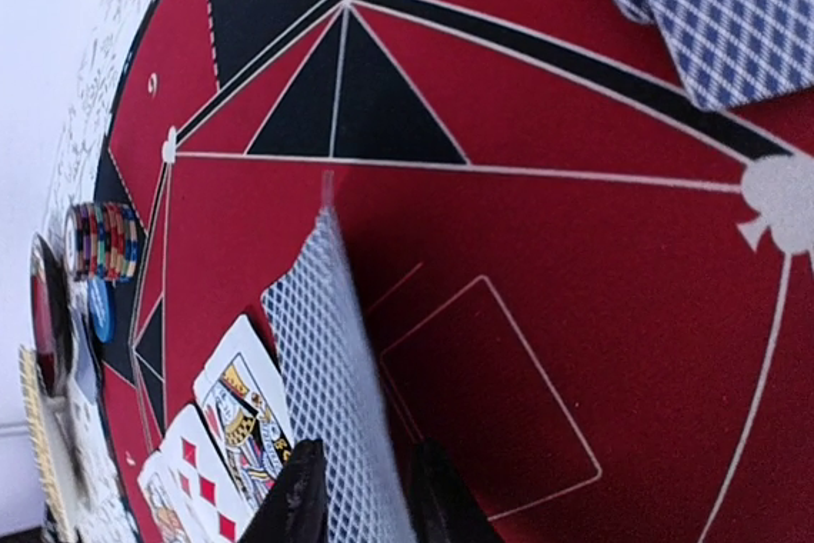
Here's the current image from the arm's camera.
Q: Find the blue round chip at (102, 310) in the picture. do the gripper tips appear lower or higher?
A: Lower
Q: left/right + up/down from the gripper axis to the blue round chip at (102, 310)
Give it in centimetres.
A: 15.4 centimetres to the left, 7.9 centimetres down
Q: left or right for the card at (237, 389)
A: Left
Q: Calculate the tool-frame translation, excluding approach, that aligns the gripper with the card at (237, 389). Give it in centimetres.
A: 4.0 centimetres to the left, 2.6 centimetres down
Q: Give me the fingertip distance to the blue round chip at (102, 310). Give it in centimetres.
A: 22.7 centimetres
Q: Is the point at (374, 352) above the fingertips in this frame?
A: Yes
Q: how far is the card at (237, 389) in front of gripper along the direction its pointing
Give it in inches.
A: 1.7 inches
